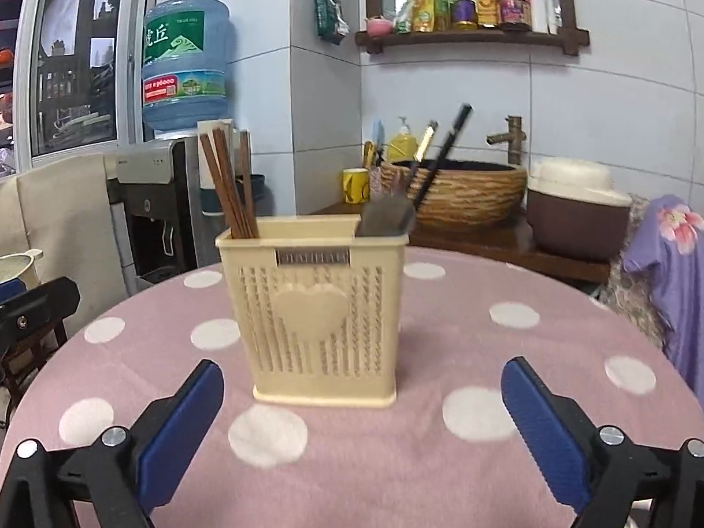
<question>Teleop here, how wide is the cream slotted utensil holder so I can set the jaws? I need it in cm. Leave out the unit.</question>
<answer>13.0</answer>
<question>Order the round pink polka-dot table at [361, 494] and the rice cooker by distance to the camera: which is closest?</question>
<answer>round pink polka-dot table</answer>
